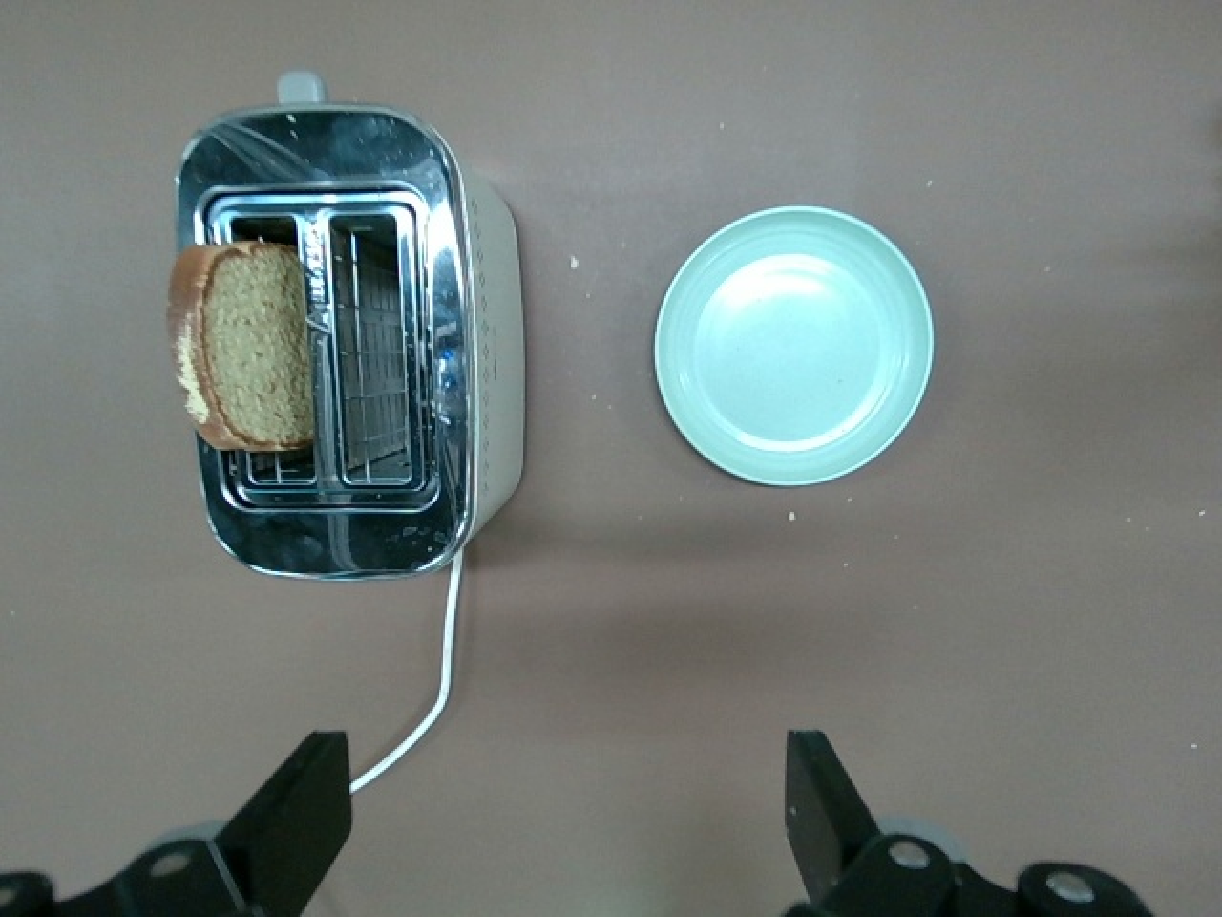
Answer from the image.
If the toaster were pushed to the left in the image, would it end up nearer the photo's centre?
no
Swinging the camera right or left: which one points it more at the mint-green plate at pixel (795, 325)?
right
